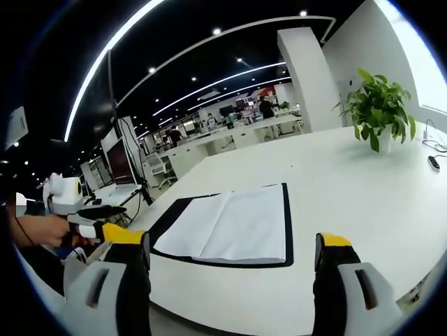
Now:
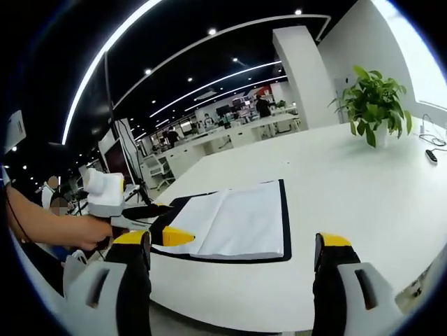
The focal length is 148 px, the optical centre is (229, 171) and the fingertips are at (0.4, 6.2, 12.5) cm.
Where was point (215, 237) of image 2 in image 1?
[217, 241]
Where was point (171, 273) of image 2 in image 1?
[172, 275]
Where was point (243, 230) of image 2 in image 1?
[245, 234]
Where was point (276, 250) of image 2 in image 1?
[278, 256]
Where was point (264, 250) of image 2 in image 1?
[266, 255]
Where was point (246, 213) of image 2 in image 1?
[248, 216]
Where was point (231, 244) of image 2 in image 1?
[233, 248]
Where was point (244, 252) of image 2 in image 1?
[247, 257]
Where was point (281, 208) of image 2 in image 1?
[283, 212]
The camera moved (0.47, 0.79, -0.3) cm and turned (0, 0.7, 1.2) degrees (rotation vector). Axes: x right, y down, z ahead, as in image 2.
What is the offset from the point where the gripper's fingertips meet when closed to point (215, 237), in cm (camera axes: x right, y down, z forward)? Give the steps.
Same point in image 1: (217, 241)
Lens distortion: small
Corrected for the turn = (217, 241) rotated by (0, -0.7, -1.2) degrees = (217, 241)
Disparity in y = 241 - 237 = 4 px, too small to triangulate
Estimated depth ≈ 33.0 cm
Right of the camera ≈ -3.4 cm
Down from the camera ≈ 15.9 cm
From the fingertips = (right, down, depth) - fingertips = (-3.4, 15.9, 33.0) - (0.4, 6.2, 12.5) = (-3.8, 9.7, 20.5) cm
Between the fingers? no
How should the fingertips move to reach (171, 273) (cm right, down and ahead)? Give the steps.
Same point in image 1: (172, 275)
Lens distortion: too large to triangulate
Estimated depth ≈ 26.3 cm
Right of the camera ≈ -13.5 cm
Down from the camera ≈ 23.5 cm
From the fingertips = (right, down, depth) - fingertips = (-13.5, 23.5, 26.3) - (0.4, 6.2, 12.5) = (-13.9, 17.3, 13.8) cm
Between the fingers? no
